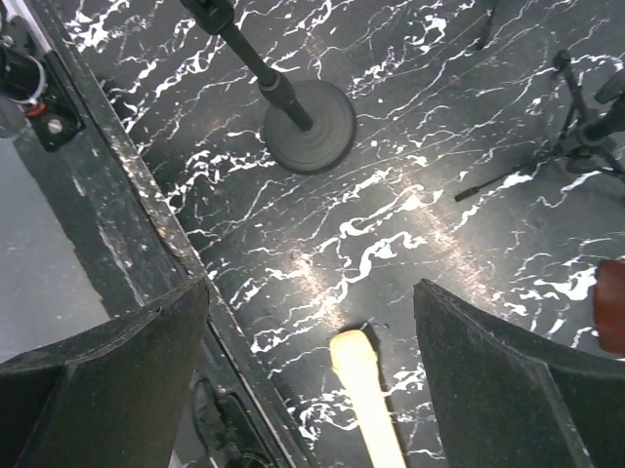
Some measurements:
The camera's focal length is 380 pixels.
Q1. Suppose another picture is butted against this photo's right edge. Is the tripod stand at pixel column 582, row 143 nearer that shared border than the opposite edge?
A1. yes

Q2. If this photo were flipped left-to-right, on which side would the tripod stand at pixel column 582, row 143 appear, right or left?
A2. left

